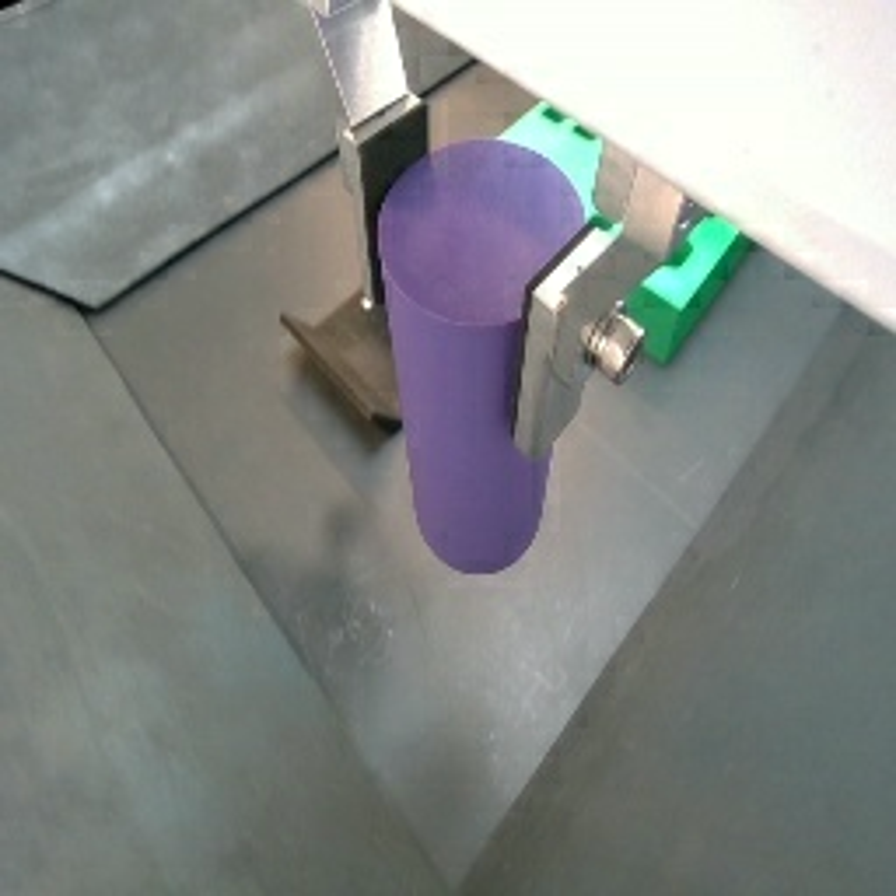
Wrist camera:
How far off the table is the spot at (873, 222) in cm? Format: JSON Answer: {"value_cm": 30.9}
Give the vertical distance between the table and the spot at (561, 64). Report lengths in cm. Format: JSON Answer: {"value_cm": 30.7}
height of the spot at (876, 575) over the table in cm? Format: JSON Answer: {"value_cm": 9.9}
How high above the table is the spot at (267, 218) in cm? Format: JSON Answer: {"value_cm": 0.0}
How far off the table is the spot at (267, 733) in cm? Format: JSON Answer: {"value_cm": 4.4}
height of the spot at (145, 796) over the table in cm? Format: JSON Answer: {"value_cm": 9.0}
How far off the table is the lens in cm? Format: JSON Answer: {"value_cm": 34.4}
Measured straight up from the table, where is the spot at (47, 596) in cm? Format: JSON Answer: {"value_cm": 9.3}
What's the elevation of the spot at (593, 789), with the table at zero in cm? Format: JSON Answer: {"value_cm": 4.1}
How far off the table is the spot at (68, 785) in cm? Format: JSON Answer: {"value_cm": 10.7}
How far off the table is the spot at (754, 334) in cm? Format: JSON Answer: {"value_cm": 0.0}
